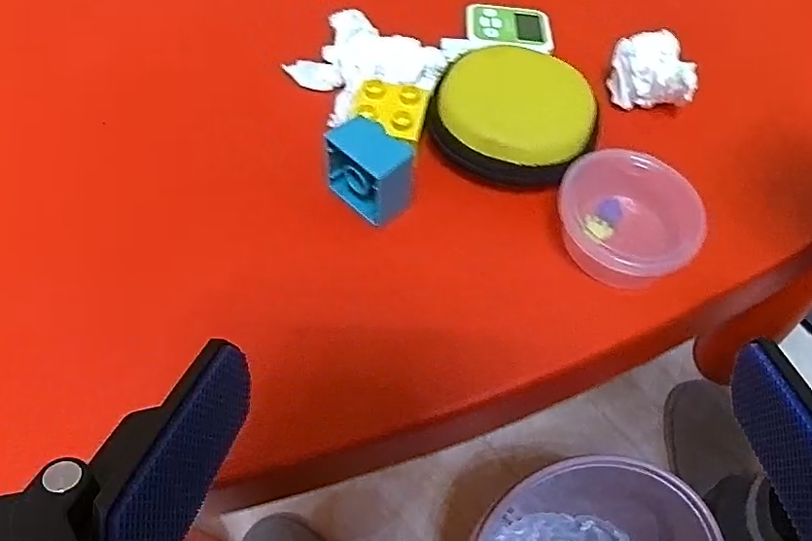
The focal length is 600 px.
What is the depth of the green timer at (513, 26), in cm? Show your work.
Real size ≈ 4.9 cm
Endpoints: (465, 20), (550, 32)
Size in the image = √((550 - 465)² + (32 - 20)²) = 86 px
Distance from the camera = focal length × real size / size in the image = 600 × 4.9 / 86 = 34.2 cm
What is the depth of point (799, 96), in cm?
34.7
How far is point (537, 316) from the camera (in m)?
0.223
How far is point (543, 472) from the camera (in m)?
0.427
